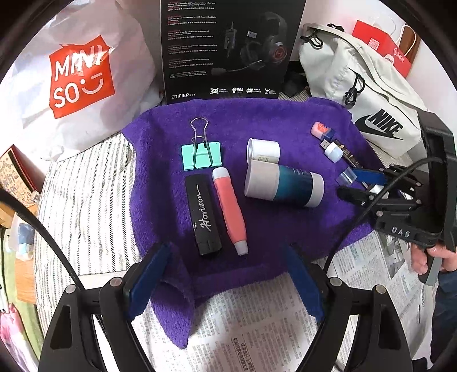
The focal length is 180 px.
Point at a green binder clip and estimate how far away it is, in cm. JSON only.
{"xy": [205, 154], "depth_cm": 18.2}
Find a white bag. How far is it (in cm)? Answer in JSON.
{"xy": [327, 65], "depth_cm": 20.9}
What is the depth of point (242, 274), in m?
0.112
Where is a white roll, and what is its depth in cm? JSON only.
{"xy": [260, 150], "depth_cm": 17.5}
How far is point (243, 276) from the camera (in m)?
0.111
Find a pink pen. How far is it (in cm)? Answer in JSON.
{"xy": [221, 177], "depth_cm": 17.1}
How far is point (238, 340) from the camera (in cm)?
11.4
